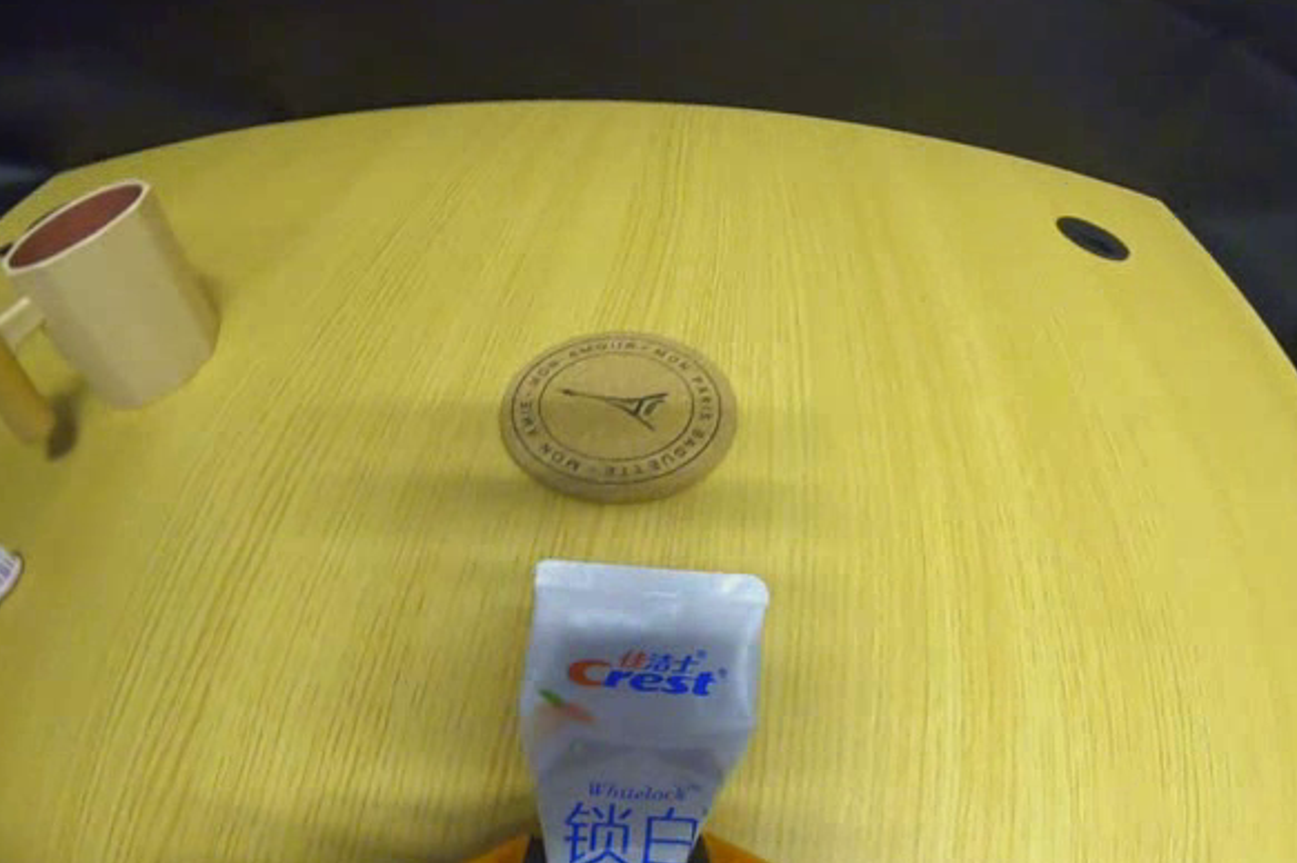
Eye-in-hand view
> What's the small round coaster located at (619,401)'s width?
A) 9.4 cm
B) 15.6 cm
A)
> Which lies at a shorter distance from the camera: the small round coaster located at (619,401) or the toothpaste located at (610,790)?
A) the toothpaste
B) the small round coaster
A)
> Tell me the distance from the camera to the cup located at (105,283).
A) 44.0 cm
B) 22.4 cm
B)
